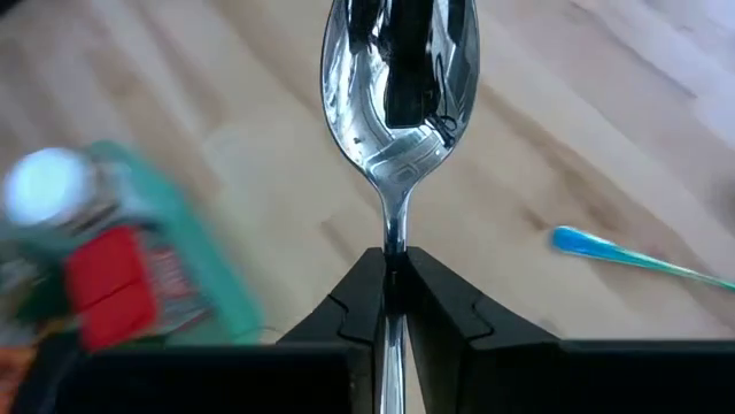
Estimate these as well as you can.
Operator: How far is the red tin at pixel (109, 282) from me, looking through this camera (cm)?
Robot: 22.6 centimetres
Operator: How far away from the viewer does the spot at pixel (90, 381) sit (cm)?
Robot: 3.6 centimetres
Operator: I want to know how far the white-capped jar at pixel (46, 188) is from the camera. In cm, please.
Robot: 21.5 centimetres
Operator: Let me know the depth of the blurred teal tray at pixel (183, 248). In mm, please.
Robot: 252 millimetres
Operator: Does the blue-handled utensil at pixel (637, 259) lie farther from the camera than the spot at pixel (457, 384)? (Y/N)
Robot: Y
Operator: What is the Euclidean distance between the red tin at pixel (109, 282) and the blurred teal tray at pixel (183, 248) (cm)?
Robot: 4.5 centimetres
